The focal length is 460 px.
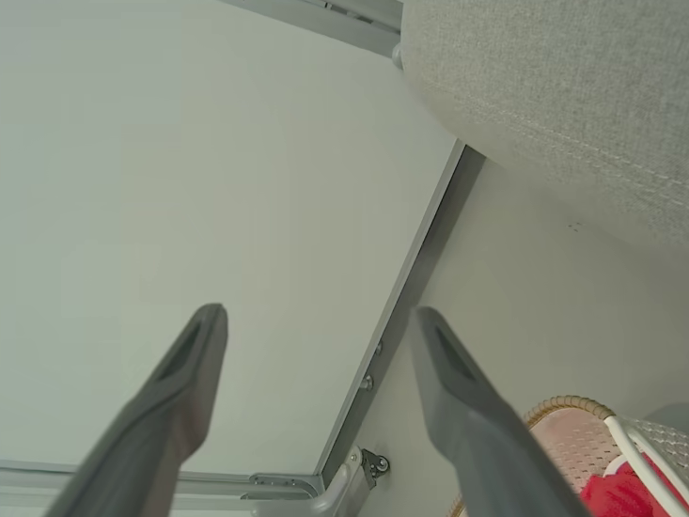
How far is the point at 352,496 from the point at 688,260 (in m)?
0.985

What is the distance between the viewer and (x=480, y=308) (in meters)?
0.781

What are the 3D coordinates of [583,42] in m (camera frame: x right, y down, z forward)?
(0.106, -0.096, 0.217)

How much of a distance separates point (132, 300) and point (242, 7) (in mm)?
509

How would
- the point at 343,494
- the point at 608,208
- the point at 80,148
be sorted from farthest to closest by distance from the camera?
the point at 343,494
the point at 80,148
the point at 608,208

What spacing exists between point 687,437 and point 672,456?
0.175 feet

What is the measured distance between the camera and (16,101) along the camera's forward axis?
0.614 metres

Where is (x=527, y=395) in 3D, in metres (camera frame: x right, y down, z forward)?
(0.254, 0.191, 0.656)

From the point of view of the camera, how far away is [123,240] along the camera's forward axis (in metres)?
0.741

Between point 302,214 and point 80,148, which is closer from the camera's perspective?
point 80,148

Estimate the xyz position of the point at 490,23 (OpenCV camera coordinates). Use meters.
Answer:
(0.086, -0.139, 0.286)

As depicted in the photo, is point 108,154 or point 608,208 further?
point 108,154

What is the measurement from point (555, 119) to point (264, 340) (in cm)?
74.3

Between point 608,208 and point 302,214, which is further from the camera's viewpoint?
point 302,214

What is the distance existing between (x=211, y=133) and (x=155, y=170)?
10.7 cm

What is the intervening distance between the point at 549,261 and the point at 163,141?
0.592 m

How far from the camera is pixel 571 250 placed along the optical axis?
636 millimetres

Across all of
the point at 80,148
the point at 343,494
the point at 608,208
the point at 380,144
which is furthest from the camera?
the point at 343,494

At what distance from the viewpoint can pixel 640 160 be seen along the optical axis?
20.0 centimetres

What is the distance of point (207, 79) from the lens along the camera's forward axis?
2.193 feet

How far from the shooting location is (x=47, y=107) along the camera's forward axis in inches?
24.78

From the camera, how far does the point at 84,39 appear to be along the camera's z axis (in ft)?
1.988

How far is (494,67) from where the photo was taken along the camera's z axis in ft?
0.940
